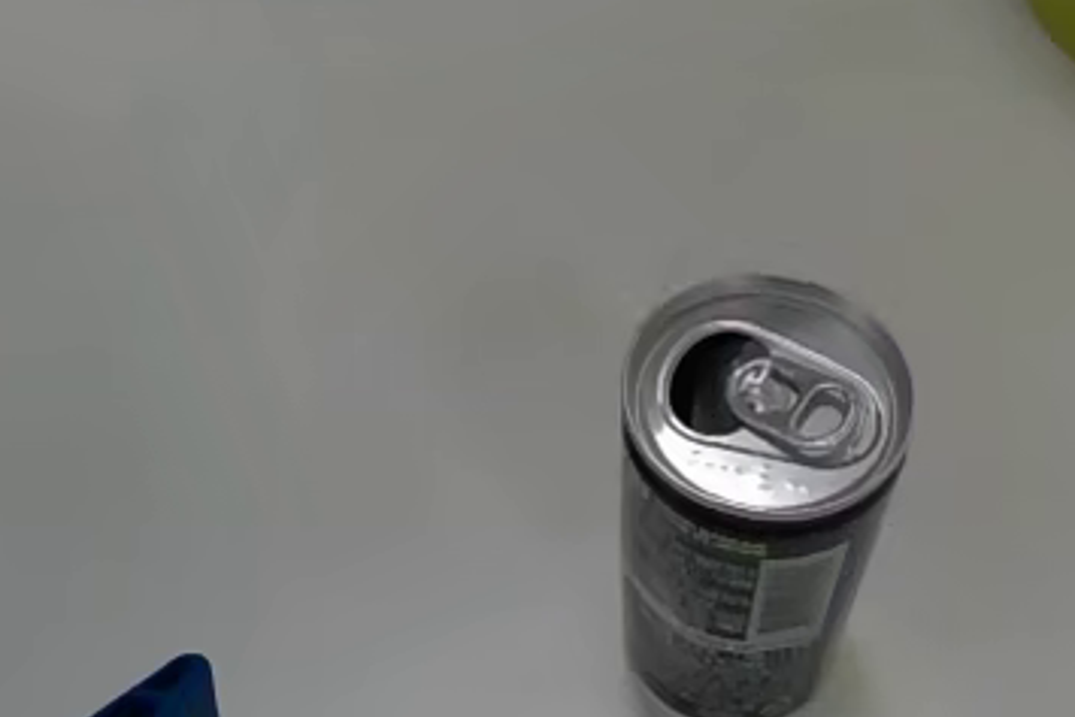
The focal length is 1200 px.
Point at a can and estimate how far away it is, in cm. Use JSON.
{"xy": [761, 464], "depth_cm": 20.2}
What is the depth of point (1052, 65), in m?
0.422
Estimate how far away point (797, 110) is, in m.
0.404
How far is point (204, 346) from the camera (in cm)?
33.3
